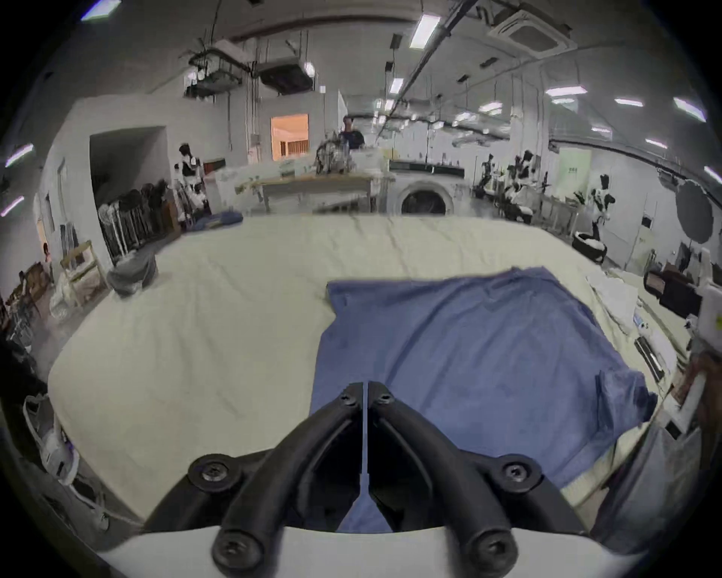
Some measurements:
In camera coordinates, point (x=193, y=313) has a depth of 34.4 cm.
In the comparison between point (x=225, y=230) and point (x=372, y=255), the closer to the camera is point (x=372, y=255).
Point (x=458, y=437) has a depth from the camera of 19.8 cm.
